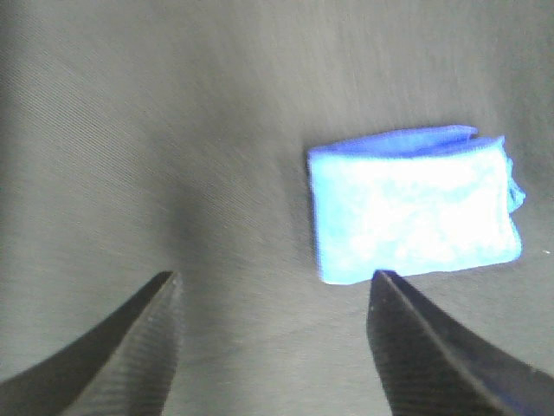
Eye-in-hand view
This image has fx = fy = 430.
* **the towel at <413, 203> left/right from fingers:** Right: 11.4cm.
